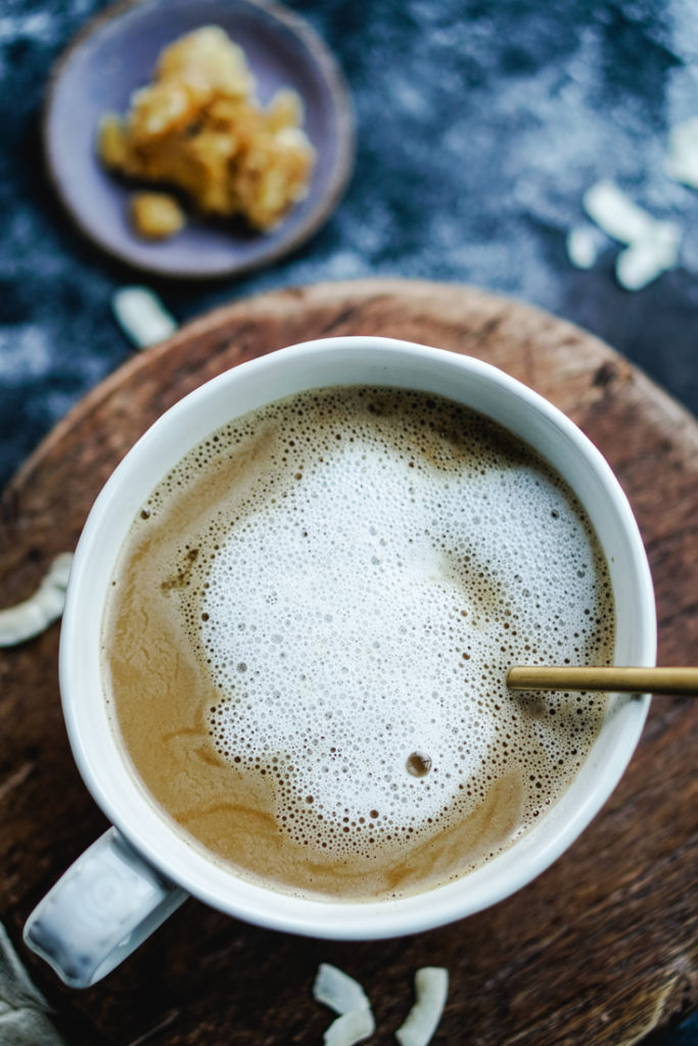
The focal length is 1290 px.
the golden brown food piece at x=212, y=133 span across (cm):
4
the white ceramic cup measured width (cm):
9
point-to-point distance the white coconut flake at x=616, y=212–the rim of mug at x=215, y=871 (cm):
19
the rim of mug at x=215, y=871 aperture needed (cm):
9
